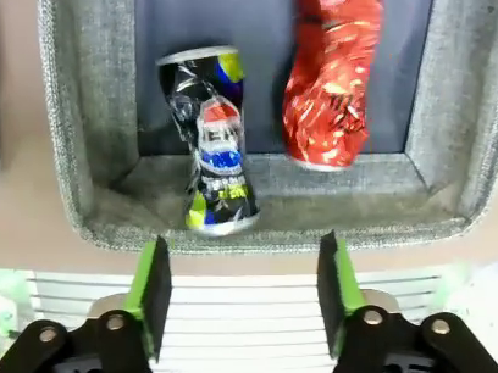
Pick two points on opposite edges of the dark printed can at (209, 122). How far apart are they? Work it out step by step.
Real size ≈ 11.4 cm
Endpoints: (196, 49), (230, 233)
Apparent size = √((230 - 196)² + (233 - 49)²) = 187 px
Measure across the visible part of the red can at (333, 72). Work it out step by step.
Real size ≈ 4.8 cm
Endpoints: (293, 68), (369, 76)
Apparent size = √((369 - 293)² + (76 - 68)²) = 76 px
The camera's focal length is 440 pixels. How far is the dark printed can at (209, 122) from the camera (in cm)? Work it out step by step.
Depth = focal length × real size / apparent size = 440 × 11.4 / 187 = 26.8 cm
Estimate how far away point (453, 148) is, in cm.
30.2
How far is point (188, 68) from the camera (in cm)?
24.5
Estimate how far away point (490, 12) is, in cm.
25.1
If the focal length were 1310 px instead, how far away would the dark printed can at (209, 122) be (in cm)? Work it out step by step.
Depth = focal length × real size / apparent size = 1310 × 11.4 / 187 = 79.9 cm
